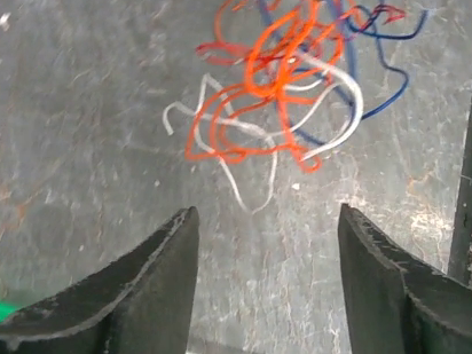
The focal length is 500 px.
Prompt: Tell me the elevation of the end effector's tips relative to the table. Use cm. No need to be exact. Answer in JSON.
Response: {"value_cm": 19}

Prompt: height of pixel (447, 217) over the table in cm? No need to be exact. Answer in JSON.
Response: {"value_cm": 0}

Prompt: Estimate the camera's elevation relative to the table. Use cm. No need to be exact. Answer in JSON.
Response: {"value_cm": 34}

